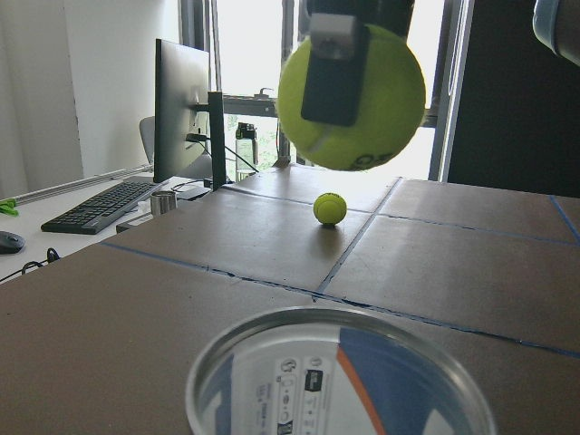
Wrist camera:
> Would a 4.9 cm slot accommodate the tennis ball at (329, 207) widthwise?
no
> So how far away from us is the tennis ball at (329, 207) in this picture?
It's about 81.9 cm away.
